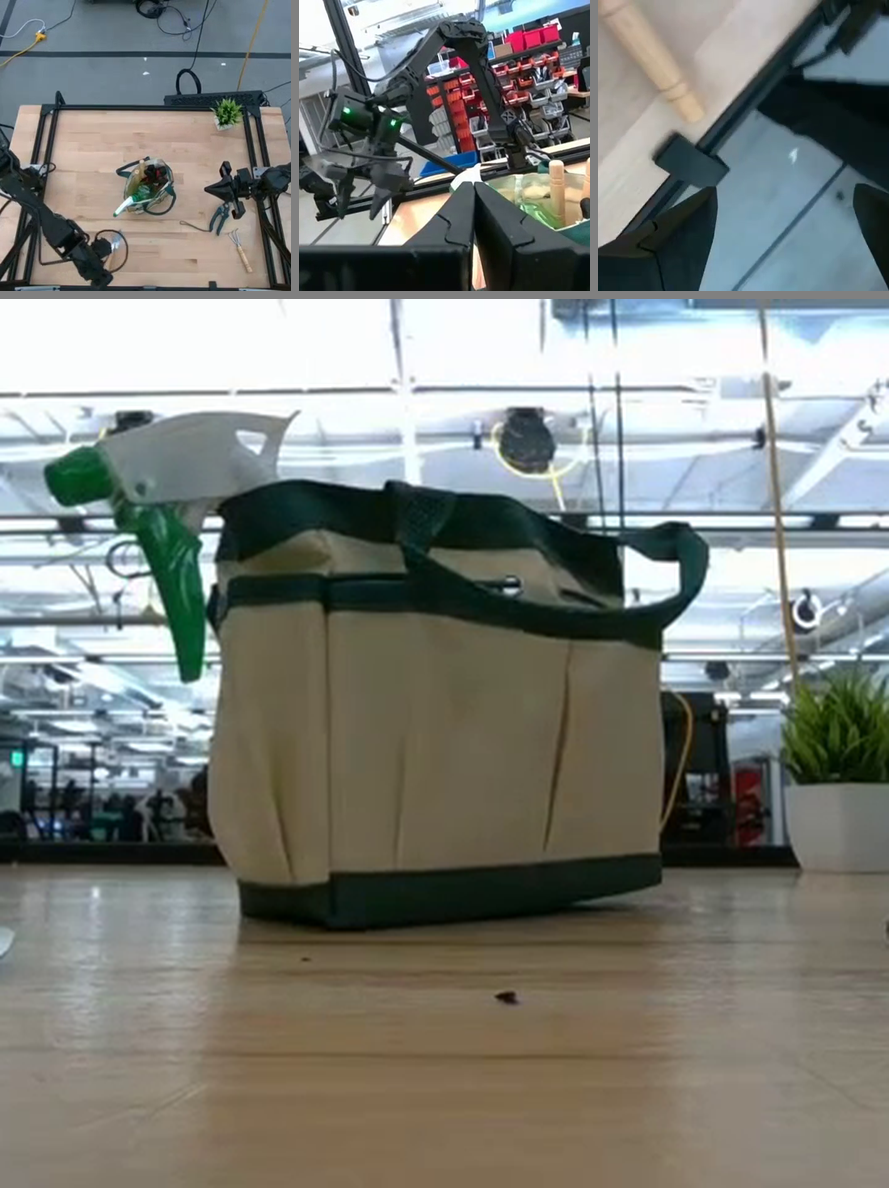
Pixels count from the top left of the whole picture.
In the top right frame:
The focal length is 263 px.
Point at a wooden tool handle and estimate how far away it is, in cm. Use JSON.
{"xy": [649, 60], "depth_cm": 13.4}
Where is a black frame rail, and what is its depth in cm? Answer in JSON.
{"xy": [734, 121], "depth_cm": 19.3}
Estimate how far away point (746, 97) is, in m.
0.190
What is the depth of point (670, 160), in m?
0.170
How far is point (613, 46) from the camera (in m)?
0.130
